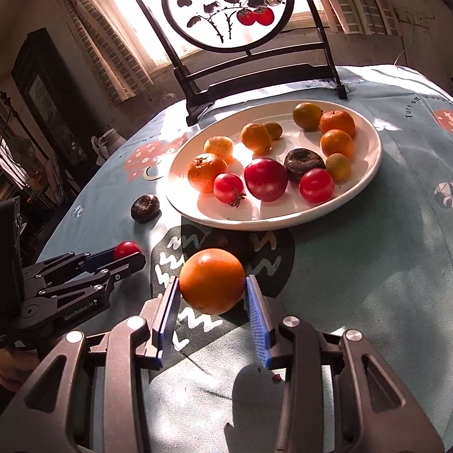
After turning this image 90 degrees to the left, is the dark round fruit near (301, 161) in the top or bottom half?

top

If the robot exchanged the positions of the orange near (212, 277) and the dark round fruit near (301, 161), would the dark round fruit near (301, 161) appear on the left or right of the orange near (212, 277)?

left

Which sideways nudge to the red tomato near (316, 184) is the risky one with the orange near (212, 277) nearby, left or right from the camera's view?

left

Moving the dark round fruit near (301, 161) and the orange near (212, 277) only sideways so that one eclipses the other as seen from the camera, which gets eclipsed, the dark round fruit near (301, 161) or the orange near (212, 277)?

the dark round fruit

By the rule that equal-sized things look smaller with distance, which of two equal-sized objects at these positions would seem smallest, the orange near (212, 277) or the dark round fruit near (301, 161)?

the dark round fruit

